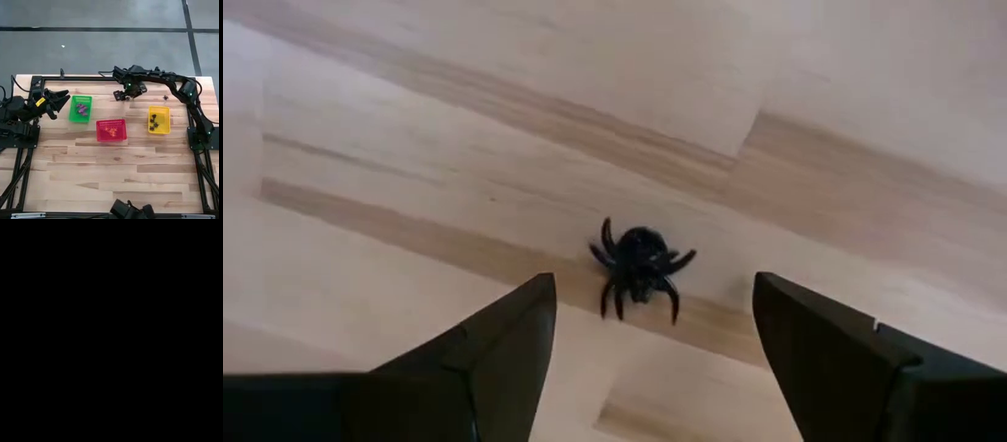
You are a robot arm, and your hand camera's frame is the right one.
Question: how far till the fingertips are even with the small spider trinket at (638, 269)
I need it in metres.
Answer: about 0.006 m

